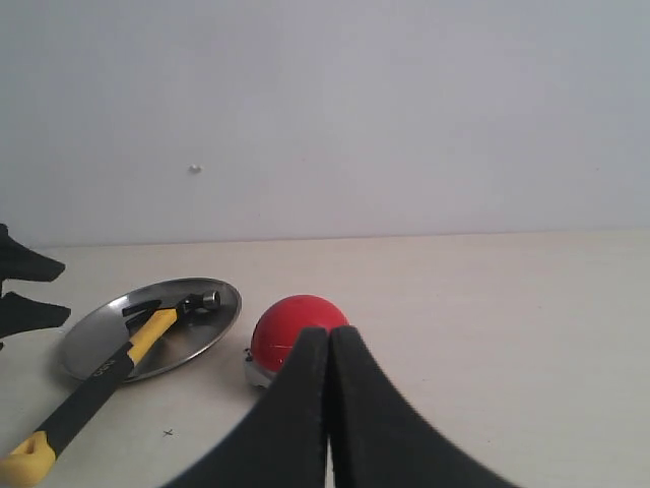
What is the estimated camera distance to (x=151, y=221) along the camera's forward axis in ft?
2.884

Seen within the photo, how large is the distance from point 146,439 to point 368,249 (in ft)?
1.278

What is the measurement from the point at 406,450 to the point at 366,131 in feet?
2.110

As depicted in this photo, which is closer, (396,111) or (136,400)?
(136,400)

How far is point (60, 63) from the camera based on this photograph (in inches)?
30.87

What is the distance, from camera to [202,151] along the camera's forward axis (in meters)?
0.784

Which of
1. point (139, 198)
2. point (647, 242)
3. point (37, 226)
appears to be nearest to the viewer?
point (647, 242)

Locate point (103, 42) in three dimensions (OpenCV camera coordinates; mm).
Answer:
(-326, -270, 748)

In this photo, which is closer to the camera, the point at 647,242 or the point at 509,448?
the point at 509,448

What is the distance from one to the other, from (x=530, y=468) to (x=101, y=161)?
30.46 inches

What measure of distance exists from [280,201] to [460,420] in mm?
466

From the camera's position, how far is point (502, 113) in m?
0.628

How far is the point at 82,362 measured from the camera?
0.544m

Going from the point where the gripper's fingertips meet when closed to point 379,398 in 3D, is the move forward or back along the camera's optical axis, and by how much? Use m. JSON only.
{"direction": "back", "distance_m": 0.036}

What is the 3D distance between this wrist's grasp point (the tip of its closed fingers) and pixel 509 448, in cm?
30.3

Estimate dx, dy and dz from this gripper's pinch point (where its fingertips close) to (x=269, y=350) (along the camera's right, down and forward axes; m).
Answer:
(-0.047, 0.071, 0.301)

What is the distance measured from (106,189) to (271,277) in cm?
38.3

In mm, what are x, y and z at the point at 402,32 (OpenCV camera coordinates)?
(97, -236, 617)

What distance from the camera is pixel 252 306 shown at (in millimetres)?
621

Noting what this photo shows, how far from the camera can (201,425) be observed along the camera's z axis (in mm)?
437

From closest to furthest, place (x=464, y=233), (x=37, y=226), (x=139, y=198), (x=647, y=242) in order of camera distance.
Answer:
(x=647, y=242)
(x=464, y=233)
(x=139, y=198)
(x=37, y=226)

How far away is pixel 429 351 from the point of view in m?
0.480

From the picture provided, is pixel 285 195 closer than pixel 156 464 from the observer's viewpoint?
No

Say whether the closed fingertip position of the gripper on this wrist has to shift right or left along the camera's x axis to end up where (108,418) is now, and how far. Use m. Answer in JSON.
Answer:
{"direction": "left", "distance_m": 0.201}

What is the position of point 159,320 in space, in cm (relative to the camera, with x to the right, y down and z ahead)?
(-17.8, 10.4, 54.6)

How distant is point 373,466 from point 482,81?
0.620 meters

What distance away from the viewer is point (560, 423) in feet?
1.233
